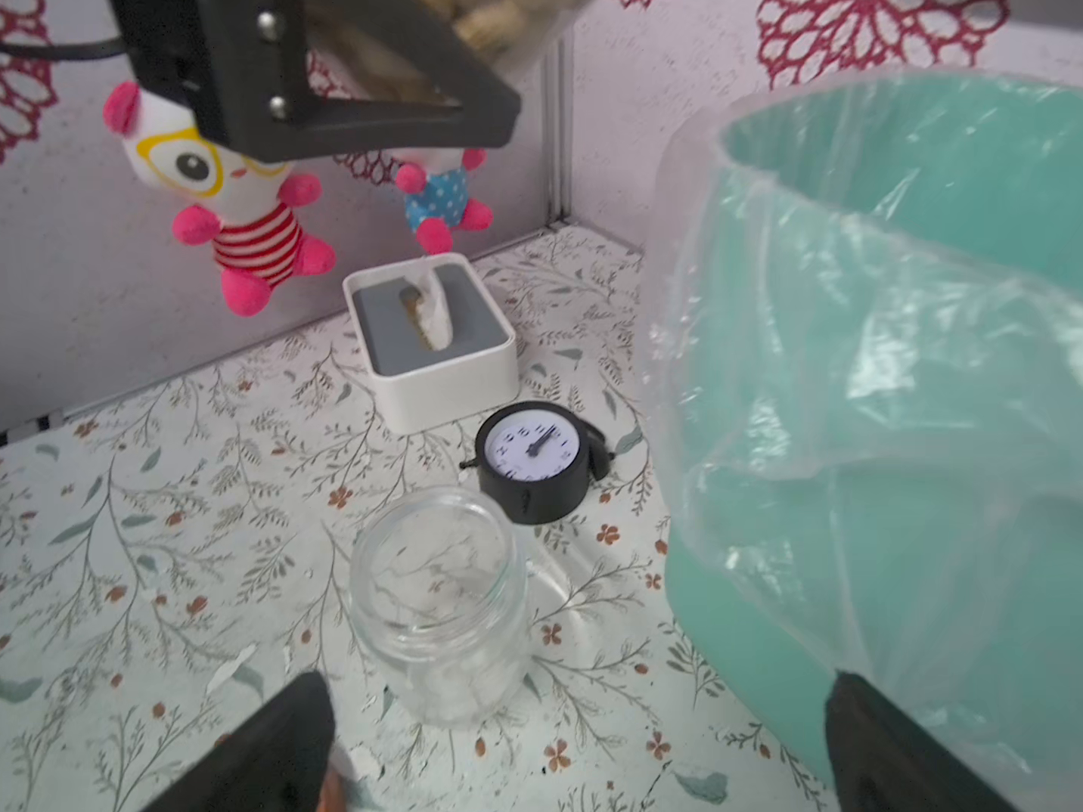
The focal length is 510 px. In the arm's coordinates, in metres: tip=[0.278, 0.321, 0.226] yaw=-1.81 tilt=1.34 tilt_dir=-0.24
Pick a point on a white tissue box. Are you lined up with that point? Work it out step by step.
White tissue box: at (429, 341)
Where the gripper would land if lowered straight down: below the image
Error right in the image ~ -0.138 m
Error up in the image ~ 0.343 m
Image right, in the arm's axes = (cos(yaw), sin(yaw)) = (cos(-1.81), sin(-1.81)) = (-0.237, -0.972)
Image up, in the arm's axes = (-sin(yaw), cos(yaw)) = (0.972, -0.237)
Move = error right * image right + error up * image up = -0.138 * (-0.237, -0.972) + 0.343 * (0.972, -0.237) = (0.366, 0.053) m
New position = tip + move = (0.278, 0.321) + (0.366, 0.053) = (0.644, 0.374) m
Distance to move = sqrt(0.366**2 + 0.053**2) = 0.370 m
Lined up (within 0.02 m)? 0.370 >= 0.02, so no
